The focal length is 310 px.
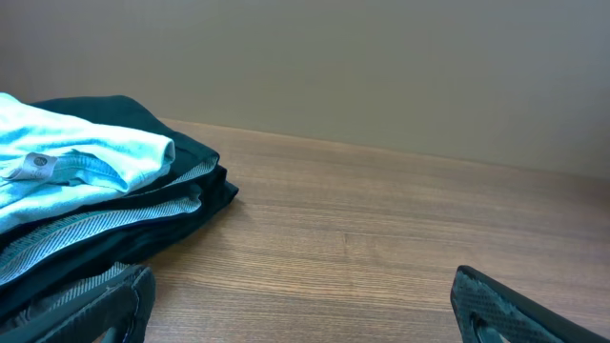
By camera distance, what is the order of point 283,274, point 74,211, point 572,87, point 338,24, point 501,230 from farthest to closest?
1. point 572,87
2. point 338,24
3. point 501,230
4. point 283,274
5. point 74,211

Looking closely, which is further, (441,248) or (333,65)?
(333,65)

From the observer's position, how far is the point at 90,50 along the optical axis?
53.7cm

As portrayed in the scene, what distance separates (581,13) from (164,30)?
704 mm

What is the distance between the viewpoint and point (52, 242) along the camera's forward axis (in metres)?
0.201

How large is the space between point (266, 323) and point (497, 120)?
1.931 feet

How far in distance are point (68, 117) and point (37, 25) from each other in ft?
1.286

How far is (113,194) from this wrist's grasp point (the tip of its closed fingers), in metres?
0.206

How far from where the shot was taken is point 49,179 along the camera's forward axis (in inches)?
8.37

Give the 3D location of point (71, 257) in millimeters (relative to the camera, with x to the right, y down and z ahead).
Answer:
(-161, 59, 210)

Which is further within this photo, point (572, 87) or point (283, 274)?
point (572, 87)

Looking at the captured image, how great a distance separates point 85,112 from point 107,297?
1.182 ft

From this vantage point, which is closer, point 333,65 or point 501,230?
point 501,230

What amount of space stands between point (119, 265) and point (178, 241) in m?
0.075

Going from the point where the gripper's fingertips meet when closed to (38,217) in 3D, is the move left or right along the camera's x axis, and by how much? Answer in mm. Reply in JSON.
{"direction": "left", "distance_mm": 170}

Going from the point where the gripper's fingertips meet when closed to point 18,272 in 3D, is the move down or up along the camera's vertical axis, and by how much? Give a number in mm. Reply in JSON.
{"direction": "down", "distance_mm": 27}

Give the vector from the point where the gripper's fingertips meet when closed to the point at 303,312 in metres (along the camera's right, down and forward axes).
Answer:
(-0.001, 0.094, 0.186)

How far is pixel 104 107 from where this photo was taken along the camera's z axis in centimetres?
37.2

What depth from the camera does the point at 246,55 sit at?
54.5 cm

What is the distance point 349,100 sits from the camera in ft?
1.928

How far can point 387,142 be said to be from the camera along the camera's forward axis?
0.634 m

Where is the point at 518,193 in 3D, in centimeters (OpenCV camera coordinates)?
(38.8, 3.9, 56.0)

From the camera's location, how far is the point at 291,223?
0.386 m

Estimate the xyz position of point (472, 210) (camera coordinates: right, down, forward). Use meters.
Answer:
(0.262, 0.059, 0.484)

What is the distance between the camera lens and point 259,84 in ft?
1.874

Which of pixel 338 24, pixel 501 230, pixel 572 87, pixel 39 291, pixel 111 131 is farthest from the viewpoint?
pixel 572 87

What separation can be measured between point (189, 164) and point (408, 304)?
264mm
